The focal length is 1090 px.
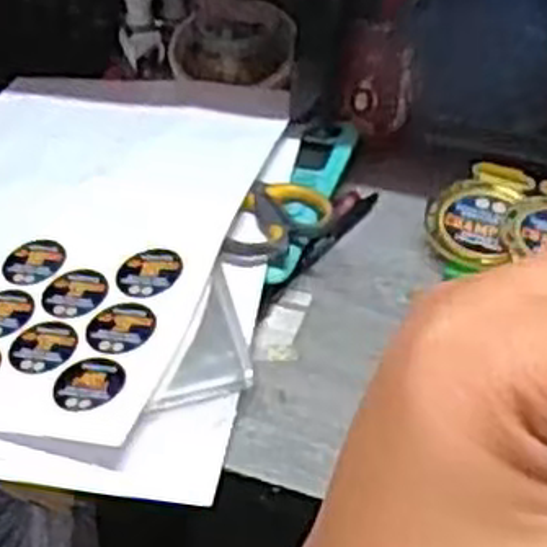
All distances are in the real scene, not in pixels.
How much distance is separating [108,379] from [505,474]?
15.29 inches

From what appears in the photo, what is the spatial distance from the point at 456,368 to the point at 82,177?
0.522 metres

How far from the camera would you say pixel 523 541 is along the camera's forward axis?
16.3 centimetres

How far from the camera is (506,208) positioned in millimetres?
644

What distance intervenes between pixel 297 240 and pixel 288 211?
0.017 meters

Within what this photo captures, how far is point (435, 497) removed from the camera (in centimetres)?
16.6

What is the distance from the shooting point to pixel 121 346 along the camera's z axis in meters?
0.551

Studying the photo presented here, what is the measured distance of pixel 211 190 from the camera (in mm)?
627

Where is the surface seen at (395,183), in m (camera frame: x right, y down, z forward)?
(0.075, -0.054, 0.689)

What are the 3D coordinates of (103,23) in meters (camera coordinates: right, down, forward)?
(-0.120, -0.174, 0.778)

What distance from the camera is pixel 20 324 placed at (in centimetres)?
57.5

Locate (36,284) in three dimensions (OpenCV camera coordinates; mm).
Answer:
(-130, 6, 597)

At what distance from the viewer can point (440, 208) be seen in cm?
64.3

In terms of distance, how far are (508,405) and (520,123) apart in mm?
570

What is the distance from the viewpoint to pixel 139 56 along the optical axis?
29.41 inches

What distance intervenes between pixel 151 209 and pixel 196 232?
3.9 centimetres

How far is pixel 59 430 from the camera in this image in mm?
507
